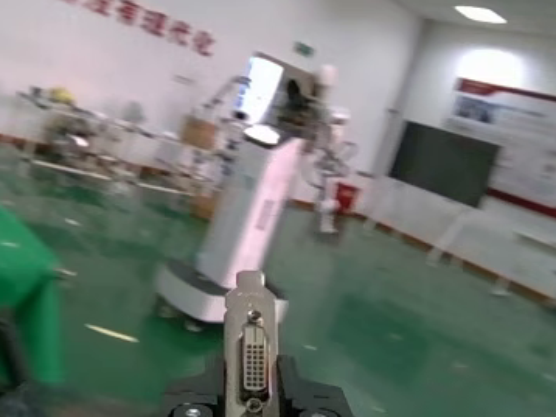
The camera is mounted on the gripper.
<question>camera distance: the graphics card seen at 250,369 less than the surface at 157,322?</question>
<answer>Yep</answer>
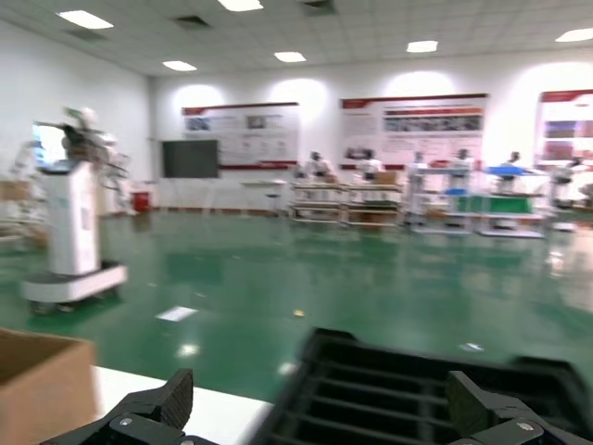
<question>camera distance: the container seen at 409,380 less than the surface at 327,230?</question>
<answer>Yep</answer>
